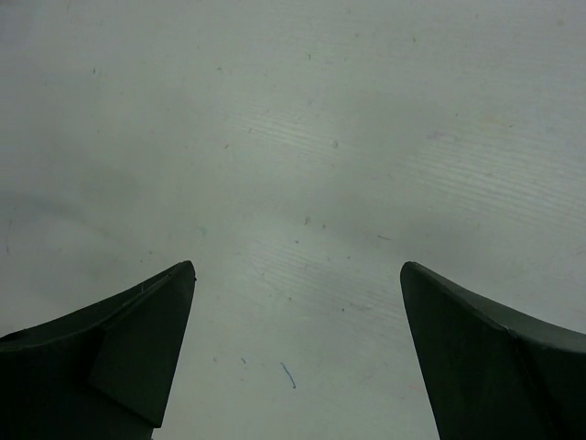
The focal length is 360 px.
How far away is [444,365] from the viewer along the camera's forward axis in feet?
0.346

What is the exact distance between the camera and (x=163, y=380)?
11.5 cm

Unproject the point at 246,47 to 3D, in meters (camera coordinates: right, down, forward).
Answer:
(-0.047, -0.155, 0.311)

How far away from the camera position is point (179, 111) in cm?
34.0

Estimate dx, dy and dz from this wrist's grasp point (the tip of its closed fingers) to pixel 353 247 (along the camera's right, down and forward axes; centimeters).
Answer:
(4.3, -0.1, 13.4)

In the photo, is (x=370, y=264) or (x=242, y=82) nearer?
(x=370, y=264)

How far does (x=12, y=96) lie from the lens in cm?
42.9

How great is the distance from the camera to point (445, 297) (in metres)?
0.104

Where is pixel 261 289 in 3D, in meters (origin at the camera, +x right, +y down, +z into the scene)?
(-0.034, 0.055, 0.315)

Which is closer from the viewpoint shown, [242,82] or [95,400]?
[95,400]

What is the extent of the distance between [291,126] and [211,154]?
3.19 inches

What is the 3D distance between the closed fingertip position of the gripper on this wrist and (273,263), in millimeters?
163

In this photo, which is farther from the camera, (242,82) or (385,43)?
(242,82)

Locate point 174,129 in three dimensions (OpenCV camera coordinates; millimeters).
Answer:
(-120, -92, 343)

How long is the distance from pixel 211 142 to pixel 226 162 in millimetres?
25

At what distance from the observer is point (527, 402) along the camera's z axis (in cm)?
6.7

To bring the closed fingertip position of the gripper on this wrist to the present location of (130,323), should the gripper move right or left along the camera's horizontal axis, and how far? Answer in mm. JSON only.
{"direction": "left", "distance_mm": 43}

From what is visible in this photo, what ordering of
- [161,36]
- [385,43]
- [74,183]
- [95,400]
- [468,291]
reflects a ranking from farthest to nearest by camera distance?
[74,183] > [161,36] > [385,43] > [468,291] > [95,400]

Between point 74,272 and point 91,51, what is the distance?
241 millimetres

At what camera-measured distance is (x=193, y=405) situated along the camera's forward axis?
13.74 inches

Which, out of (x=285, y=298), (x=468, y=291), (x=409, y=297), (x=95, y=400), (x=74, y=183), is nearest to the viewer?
(x=95, y=400)

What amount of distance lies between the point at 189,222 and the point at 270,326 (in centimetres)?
12.4

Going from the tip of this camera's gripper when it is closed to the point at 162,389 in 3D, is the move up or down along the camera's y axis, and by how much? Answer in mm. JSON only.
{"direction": "down", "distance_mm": 35}

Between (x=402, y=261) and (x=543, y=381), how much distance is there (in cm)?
21.1

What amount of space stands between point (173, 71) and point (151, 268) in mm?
193

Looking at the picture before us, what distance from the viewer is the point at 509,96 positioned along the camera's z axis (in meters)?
0.241

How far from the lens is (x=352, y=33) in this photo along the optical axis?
10.91 inches
